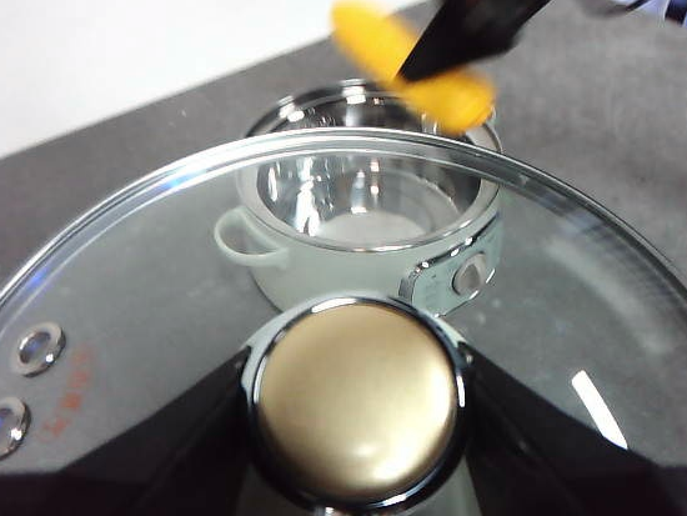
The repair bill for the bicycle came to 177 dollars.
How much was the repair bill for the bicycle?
The repair bill was 177 dollars.

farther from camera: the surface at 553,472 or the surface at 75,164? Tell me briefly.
That would be the surface at 75,164.

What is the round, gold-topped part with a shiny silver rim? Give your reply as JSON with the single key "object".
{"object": "knob"}

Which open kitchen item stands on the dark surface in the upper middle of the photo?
It is a cooking pot with a shiny metal inside.

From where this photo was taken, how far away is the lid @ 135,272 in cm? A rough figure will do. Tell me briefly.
Roughly 20 cm from the viewpoint.

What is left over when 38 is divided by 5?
The remainder is 3.

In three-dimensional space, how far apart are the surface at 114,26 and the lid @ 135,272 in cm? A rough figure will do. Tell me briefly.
65 cm

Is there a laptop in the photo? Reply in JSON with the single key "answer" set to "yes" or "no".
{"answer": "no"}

